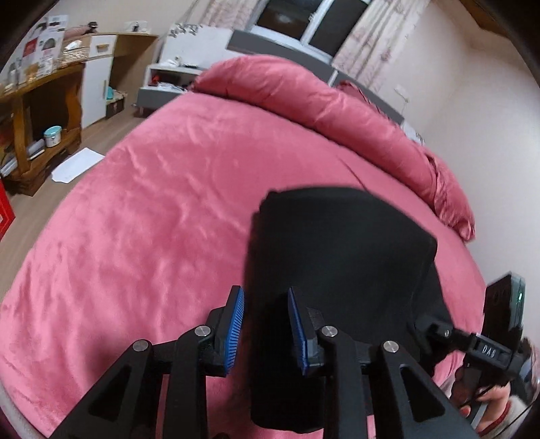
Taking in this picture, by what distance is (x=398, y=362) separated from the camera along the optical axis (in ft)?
0.175

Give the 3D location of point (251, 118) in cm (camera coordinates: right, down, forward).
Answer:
(-3.6, -31.8, 49.5)

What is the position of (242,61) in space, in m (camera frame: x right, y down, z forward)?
(-0.070, -0.558, 0.490)

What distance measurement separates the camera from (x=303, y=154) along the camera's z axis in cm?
44.4

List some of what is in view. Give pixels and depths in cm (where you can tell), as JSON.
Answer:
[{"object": "rolled pink duvet", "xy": [303, 98], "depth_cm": 56.2}, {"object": "wooden shelf", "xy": [40, 111]}, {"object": "pink bedspread", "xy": [141, 216], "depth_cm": 19.1}]

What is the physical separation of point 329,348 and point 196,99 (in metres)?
0.680

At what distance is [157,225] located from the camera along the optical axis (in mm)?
193

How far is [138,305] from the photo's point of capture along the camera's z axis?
13.7 cm

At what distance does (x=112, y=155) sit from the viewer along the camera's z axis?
246 mm

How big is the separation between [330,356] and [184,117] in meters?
0.495

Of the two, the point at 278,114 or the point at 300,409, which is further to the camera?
the point at 278,114

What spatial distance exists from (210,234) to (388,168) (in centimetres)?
80.5

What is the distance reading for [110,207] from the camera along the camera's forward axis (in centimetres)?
18.2

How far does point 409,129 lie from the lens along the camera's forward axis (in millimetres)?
1677

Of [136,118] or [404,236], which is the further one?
[136,118]

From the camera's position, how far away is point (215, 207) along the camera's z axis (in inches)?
9.30

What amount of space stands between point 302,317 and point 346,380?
0.130 feet

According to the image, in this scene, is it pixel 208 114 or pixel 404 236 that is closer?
pixel 404 236
